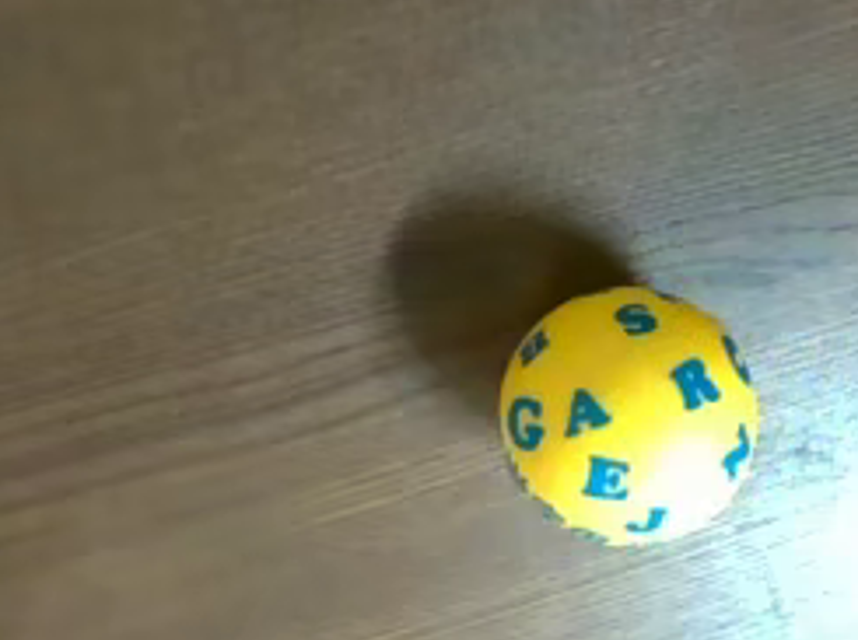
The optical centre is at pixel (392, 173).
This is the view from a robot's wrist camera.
Prompt: What is the position of the yellow lettered ball in cm, measured from the camera along the axes x right, y down, z forward?
Response: (5.6, 5.4, 26.6)

